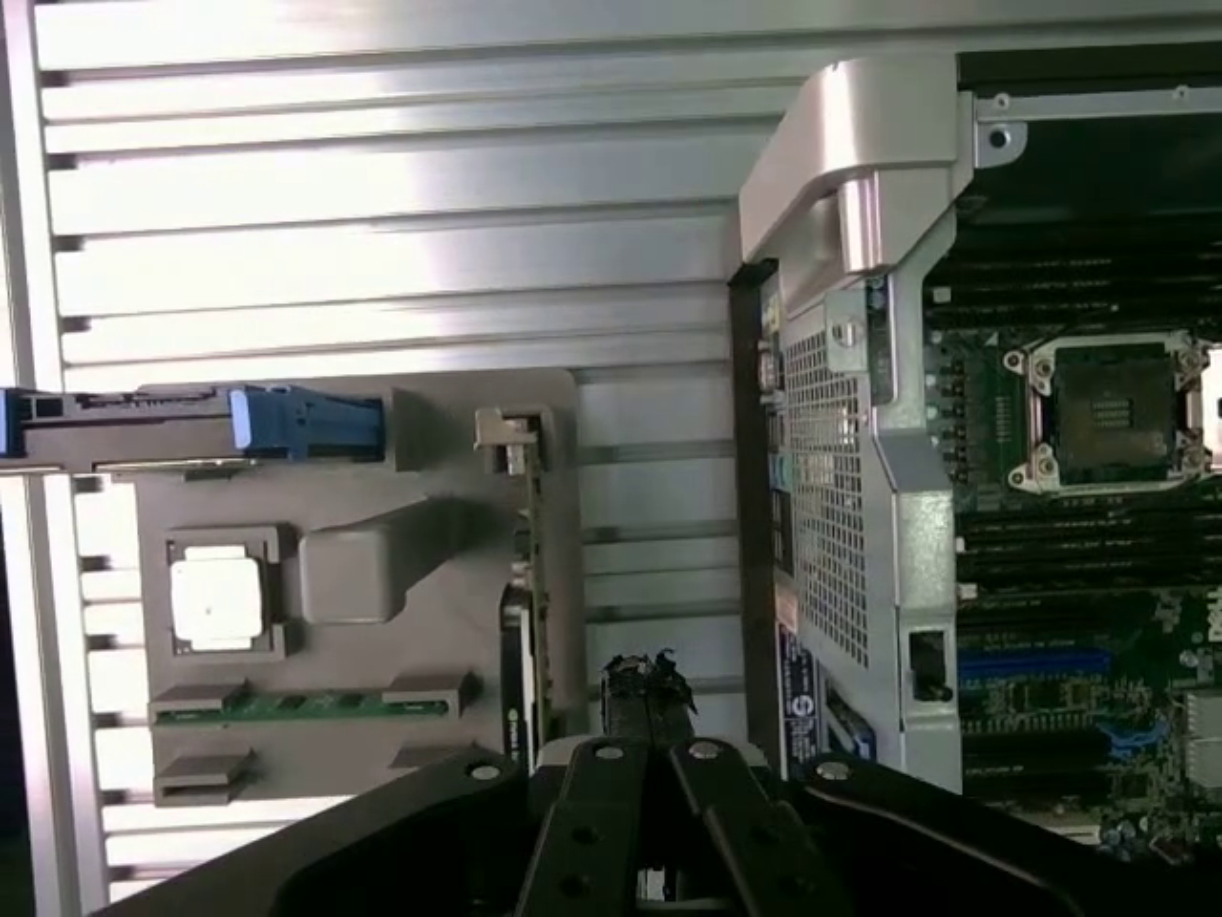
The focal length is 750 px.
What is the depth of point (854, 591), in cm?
24.7
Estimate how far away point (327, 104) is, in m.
0.369
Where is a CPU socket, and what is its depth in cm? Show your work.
Position in the image: (1114, 400)
Opposite edges: (1028, 418), (1202, 411)
Span in the image = sqrt((1202 - 1028)^2 + (418 - 411)^2) = 174 px
Real span ≈ 8.2 cm
Distance = focal length * real span / span in the image = 750 * 8.2 / 174 = 35.3 cm
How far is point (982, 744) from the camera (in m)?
0.362
